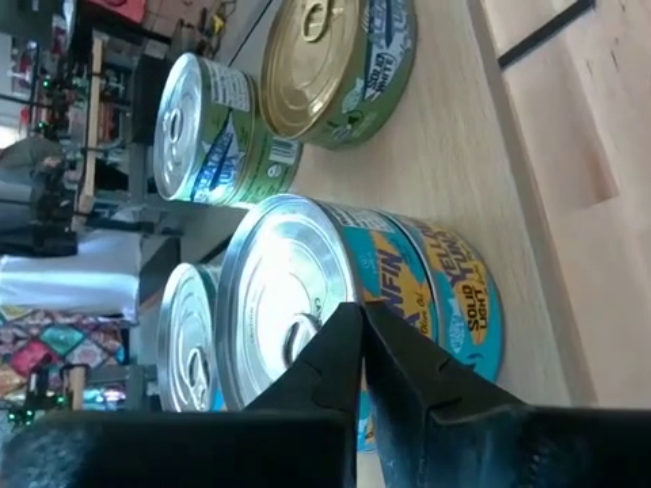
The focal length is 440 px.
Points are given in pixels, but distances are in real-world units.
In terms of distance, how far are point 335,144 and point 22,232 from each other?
4.721m

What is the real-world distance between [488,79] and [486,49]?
1.5cm

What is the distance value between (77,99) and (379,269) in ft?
13.333

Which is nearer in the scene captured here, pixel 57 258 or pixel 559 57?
pixel 559 57

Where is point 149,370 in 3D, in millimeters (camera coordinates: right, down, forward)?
(-1173, 847, 2911)

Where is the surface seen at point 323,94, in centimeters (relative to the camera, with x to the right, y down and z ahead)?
(-0.1, -6.3, 18.5)

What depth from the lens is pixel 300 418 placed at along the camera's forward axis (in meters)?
0.035

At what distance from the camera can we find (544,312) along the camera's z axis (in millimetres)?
132

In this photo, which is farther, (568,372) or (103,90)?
(103,90)

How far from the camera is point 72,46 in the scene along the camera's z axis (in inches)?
136.28

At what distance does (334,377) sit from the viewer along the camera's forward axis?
67mm

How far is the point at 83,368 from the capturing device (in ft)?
8.984

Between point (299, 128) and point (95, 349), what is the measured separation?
5240 millimetres

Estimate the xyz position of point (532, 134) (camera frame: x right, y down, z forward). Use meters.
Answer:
(0.140, -0.074, 0.297)

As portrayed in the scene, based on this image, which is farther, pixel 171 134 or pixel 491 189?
pixel 171 134

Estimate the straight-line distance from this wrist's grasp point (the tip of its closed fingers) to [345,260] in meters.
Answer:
0.017

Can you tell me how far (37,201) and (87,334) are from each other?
74.95 inches

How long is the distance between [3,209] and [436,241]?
4.421 m

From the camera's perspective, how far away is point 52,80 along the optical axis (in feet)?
11.526

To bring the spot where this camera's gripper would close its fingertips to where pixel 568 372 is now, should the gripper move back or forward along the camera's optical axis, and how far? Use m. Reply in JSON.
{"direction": "forward", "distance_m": 0.019}

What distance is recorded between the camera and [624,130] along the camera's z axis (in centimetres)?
25.0

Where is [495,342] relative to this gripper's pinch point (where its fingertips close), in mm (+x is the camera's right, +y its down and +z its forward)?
(44, 11, 30)

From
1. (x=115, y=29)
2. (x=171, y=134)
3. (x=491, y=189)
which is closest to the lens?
(x=491, y=189)

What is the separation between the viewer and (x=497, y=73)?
161 millimetres

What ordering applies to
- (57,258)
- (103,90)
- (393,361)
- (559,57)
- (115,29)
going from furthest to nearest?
(57,258)
(115,29)
(103,90)
(559,57)
(393,361)

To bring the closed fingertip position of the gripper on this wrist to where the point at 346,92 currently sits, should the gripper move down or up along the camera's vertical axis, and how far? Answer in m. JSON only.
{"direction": "up", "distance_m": 0.082}

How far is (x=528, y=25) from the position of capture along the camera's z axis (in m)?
0.306
